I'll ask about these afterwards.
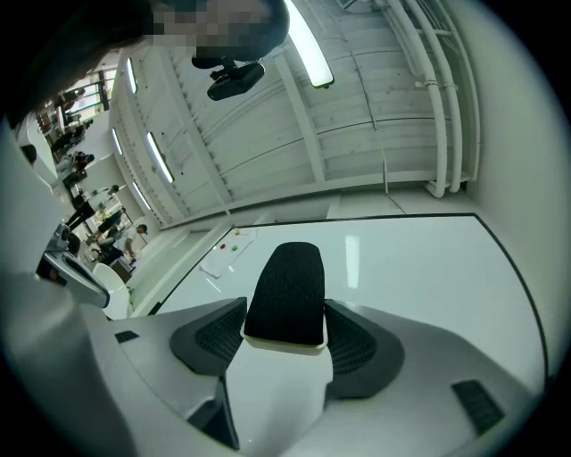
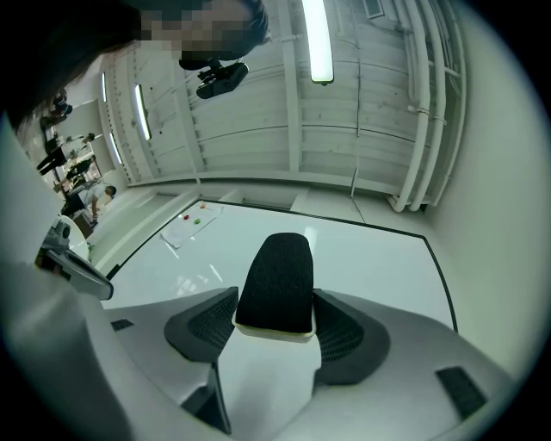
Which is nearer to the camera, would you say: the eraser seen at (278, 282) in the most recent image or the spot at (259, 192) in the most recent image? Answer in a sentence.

I'd say the eraser seen at (278, 282) in the most recent image.

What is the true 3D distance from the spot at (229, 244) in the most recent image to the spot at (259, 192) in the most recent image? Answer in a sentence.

I'd say 1.30 m.

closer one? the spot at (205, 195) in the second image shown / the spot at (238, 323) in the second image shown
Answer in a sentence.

That would be the spot at (238, 323) in the second image shown.

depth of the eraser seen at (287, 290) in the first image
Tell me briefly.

Roughly 0.10 m from the viewpoint.

